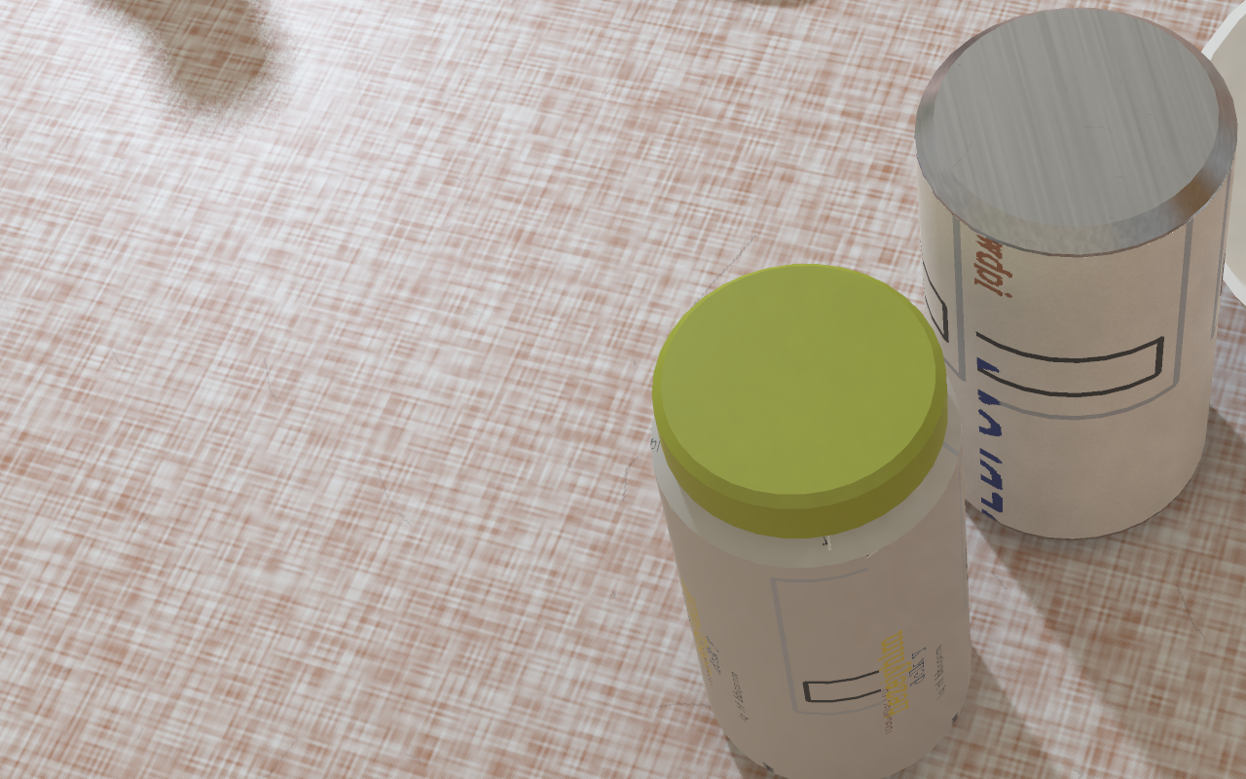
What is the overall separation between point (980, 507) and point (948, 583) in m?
0.084

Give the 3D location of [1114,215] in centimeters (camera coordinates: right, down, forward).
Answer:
(9.8, -3.5, 50.1)

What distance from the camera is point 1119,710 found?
1.885ft

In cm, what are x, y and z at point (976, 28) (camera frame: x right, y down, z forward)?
(9.8, -10.0, 69.3)

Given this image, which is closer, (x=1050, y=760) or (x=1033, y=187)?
(x=1033, y=187)

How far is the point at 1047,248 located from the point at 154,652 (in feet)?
0.817

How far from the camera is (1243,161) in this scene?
63.1cm

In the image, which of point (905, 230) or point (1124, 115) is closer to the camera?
point (1124, 115)

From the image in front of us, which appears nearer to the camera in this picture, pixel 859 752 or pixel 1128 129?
pixel 1128 129

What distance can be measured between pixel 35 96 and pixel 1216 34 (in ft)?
1.096

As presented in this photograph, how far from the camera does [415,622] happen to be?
2.009ft

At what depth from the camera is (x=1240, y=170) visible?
629 millimetres

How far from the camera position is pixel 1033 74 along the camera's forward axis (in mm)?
524

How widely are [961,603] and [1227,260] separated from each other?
0.404 feet

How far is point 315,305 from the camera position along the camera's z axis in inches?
26.41

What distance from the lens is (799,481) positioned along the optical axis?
1.549 ft

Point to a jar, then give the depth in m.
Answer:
(817, 518), 0.474 m

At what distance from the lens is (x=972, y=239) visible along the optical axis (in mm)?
513
